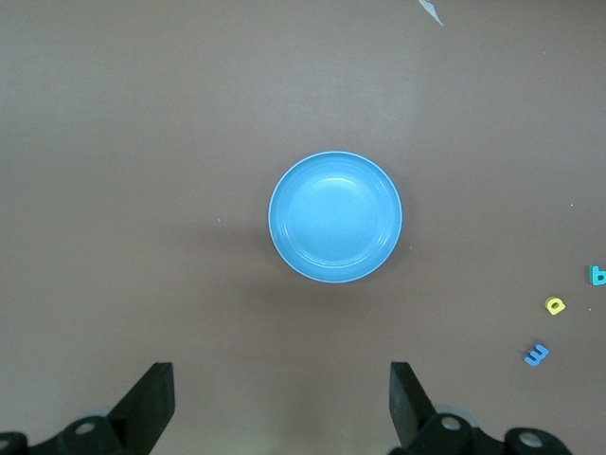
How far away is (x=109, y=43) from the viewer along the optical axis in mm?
532

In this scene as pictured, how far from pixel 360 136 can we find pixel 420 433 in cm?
48.3

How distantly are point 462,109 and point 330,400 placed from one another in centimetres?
51.2

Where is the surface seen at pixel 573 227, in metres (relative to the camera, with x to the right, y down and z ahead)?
(0.409, -0.006, 0.556)

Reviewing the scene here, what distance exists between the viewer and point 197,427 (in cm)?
64.9

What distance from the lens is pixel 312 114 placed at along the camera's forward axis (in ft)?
1.771

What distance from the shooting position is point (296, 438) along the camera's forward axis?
2.118ft

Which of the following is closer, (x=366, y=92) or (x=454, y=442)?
(x=454, y=442)

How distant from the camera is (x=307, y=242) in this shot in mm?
567

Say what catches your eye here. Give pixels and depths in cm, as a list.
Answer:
- blue plate (335, 217): 56.0 cm

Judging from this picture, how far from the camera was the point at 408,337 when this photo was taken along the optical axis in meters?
0.600

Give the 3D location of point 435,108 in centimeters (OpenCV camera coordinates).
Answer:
(18.8, -17.9, 53.2)

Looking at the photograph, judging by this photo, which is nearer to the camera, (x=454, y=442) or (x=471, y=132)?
(x=454, y=442)

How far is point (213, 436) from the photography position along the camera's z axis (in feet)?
2.139

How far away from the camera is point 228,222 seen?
22.68 inches

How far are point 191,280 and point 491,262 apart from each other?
478 millimetres

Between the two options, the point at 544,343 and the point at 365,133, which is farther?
the point at 544,343

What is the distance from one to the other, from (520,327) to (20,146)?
84.3 centimetres
